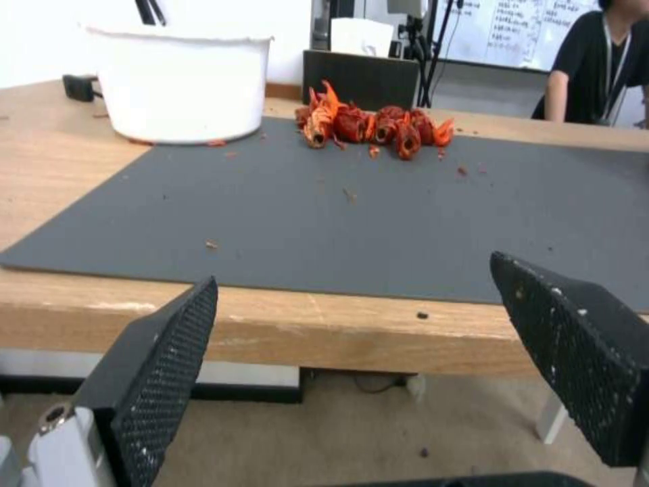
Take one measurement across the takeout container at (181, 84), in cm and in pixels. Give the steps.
Real size ≈ 18.2 cm
Endpoints: (101, 85), (265, 83)
Apparent size = √((265 - 101)² + (85 - 83)²) = 164 px
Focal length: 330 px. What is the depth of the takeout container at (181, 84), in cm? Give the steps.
Depth = focal length · real size / apparent size = 330 · 18.2 / 164 = 36.6 cm
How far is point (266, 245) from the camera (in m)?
0.22
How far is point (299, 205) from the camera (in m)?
0.27
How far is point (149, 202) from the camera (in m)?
0.25
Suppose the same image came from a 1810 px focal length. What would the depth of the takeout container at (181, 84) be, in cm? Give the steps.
Depth = focal length · real size / apparent size = 1810 · 18.2 / 164 = 200.9 cm
